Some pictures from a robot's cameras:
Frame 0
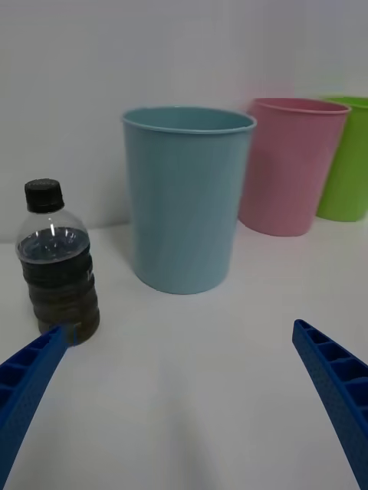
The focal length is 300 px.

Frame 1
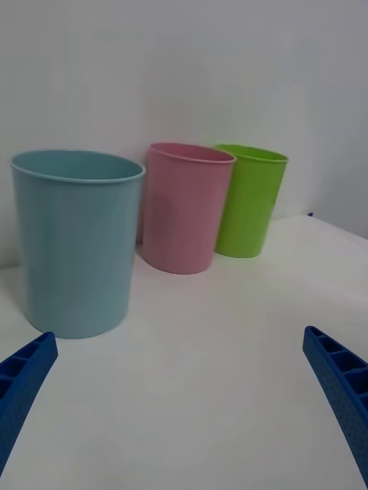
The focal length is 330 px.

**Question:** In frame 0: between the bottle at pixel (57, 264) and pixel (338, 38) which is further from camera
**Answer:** pixel (338, 38)

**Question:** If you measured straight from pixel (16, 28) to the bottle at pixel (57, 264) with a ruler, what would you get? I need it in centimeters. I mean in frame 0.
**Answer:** 32.9 centimeters

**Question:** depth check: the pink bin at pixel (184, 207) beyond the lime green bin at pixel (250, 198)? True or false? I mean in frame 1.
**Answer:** false

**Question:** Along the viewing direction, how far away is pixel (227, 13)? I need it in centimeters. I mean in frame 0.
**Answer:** 46.4 centimeters

